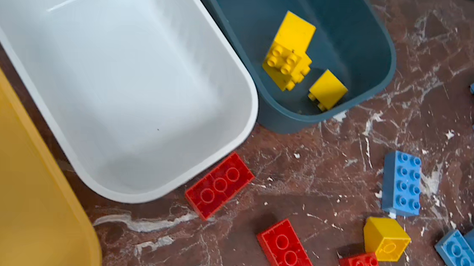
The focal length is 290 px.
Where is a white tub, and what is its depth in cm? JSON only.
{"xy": [109, 44], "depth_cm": 30.8}
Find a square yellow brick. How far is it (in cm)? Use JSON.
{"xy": [387, 239], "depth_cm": 28.8}
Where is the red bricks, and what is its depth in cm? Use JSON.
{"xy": [288, 259], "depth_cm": 27.9}
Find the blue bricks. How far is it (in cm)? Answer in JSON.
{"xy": [402, 183], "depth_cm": 31.4}
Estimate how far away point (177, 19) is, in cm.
30.4
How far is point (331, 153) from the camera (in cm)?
33.4
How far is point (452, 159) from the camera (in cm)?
36.5
